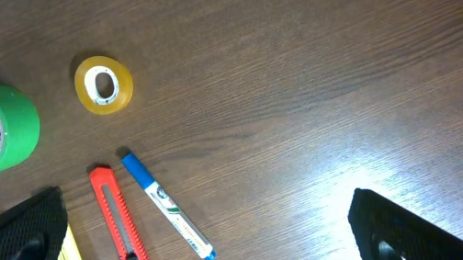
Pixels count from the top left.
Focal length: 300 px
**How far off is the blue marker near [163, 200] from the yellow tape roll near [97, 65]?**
~14.9 cm

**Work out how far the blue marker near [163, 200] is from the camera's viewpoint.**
30.0 cm, roughly.

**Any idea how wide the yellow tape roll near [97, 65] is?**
Approximately 5.4 cm.

